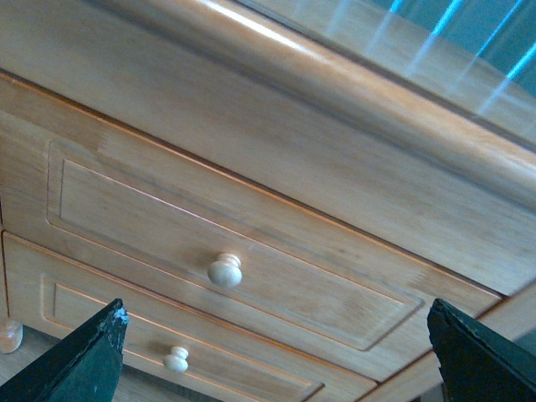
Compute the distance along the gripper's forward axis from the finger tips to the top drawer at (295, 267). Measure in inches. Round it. 6 in
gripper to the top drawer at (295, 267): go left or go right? Right
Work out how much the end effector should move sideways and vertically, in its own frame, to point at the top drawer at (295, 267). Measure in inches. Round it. Right 1 in and down 4 in
